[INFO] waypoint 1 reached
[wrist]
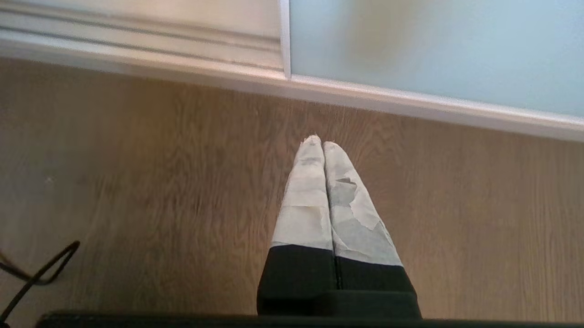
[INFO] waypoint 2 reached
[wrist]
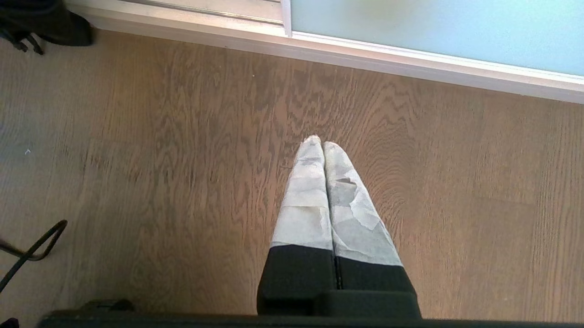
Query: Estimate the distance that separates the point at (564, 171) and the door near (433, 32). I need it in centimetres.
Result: 43.9 centimeters
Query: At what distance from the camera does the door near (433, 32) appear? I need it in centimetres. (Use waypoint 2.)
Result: 44.5 centimeters
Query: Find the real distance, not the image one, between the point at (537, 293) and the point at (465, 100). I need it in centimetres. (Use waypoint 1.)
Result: 44.0 centimeters
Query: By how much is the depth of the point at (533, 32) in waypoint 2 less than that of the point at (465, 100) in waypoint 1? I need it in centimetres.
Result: 18.1 centimeters
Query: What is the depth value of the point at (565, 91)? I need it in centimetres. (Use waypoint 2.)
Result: 56.1 centimeters
